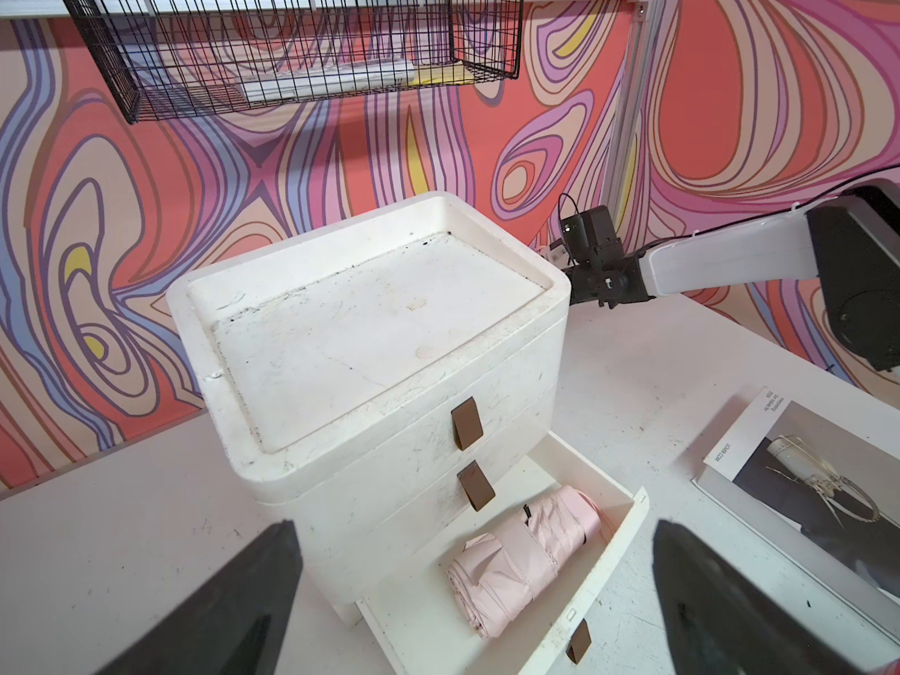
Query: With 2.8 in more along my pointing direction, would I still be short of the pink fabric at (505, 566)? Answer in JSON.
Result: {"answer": true}
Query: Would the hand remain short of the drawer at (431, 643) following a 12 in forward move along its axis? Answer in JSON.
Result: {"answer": false}
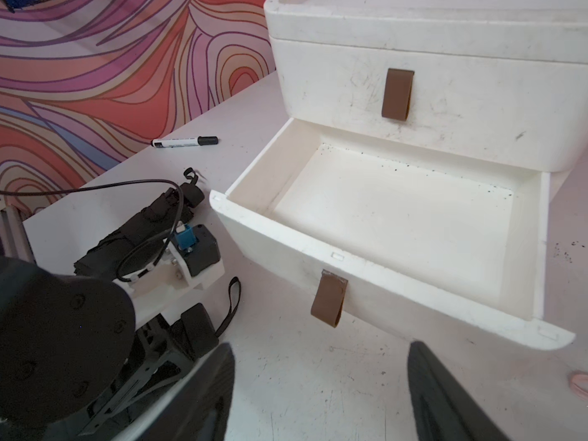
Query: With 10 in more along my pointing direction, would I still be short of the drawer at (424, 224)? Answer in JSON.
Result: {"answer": false}
